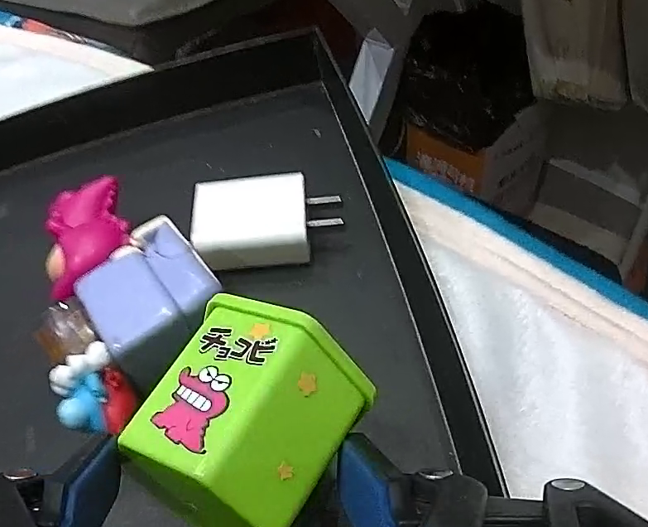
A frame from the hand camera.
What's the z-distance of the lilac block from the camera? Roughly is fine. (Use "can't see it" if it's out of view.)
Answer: 19cm.
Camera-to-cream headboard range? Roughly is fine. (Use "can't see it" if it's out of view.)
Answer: can't see it
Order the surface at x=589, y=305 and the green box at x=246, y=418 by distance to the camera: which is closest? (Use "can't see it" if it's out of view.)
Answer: The green box at x=246, y=418.
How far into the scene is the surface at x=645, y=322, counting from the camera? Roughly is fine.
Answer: 20cm.
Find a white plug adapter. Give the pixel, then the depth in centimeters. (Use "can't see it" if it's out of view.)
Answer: x=254, y=223, 23cm
